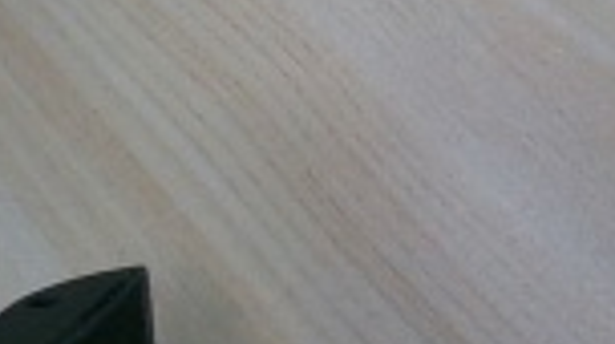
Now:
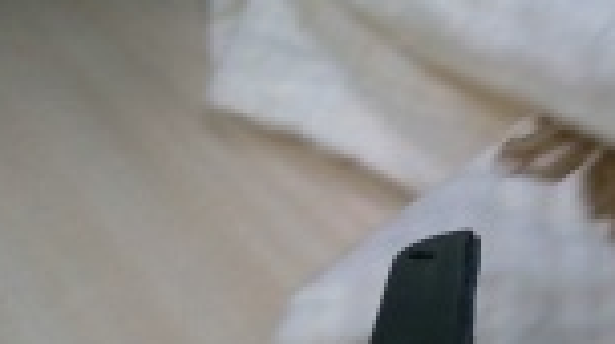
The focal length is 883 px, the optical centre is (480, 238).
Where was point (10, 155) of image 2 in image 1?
out of view
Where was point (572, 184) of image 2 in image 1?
out of view
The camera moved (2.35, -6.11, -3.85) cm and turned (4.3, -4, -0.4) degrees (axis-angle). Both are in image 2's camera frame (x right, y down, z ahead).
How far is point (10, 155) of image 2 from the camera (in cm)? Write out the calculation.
Same point in image 1: out of view, so can't triangulate
Estimated depth ≈ 21.1 cm
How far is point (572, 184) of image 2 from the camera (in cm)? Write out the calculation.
Same point in image 1: out of view, so can't triangulate
Estimated depth ≈ 15.0 cm
